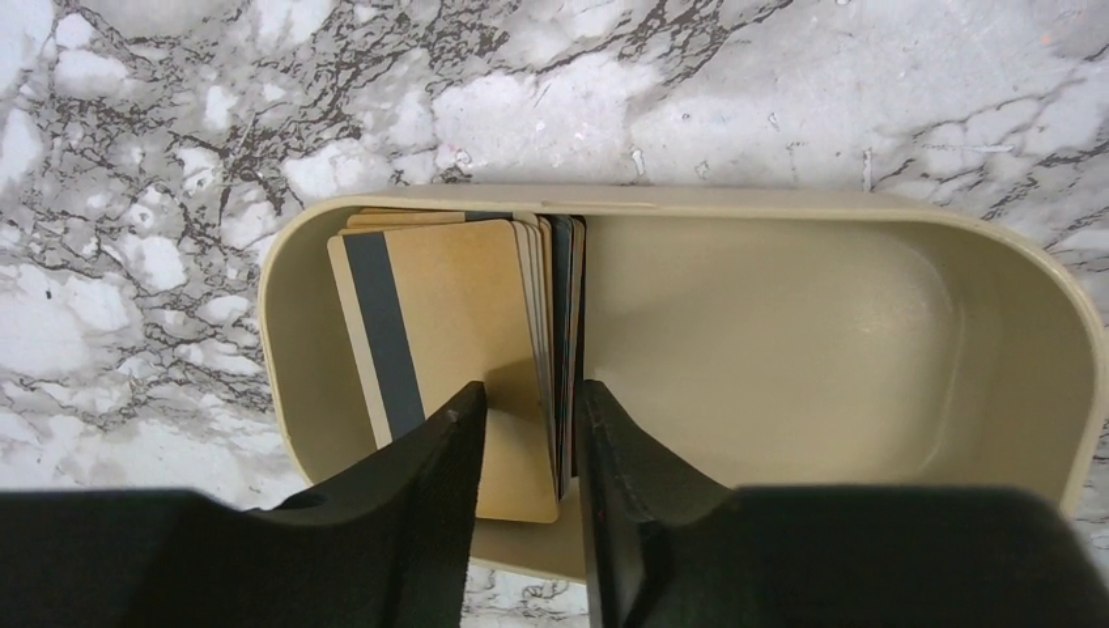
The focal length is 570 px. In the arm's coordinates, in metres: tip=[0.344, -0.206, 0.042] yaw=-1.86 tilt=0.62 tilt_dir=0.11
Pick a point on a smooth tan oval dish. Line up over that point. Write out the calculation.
Smooth tan oval dish: pixel (841, 336)
Spot straight below the gripper: (531, 391)
Error right in the picture ≈ 0.078 m
Error up in the picture ≈ 0.013 m
Picture right, in the arm's axes = (cos(yaw), sin(yaw)) = (cos(-1.86), sin(-1.86)) = (-0.285, -0.958)
Picture up, in the arm's axes = (-sin(yaw), cos(yaw)) = (0.958, -0.285)
Move = error right · picture right + error up · picture up = 0.078 · (-0.285, -0.958) + 0.013 · (0.958, -0.285) = (-0.010, -0.078) m
New position = tip + move = (0.344, -0.206) + (-0.010, -0.078) = (0.334, -0.284) m
Length of the move = √((-0.010)² + (-0.078)²) = 0.079 m
Lined up before the move (within 0.02 m)? 0.079 ≥ 0.02, so no
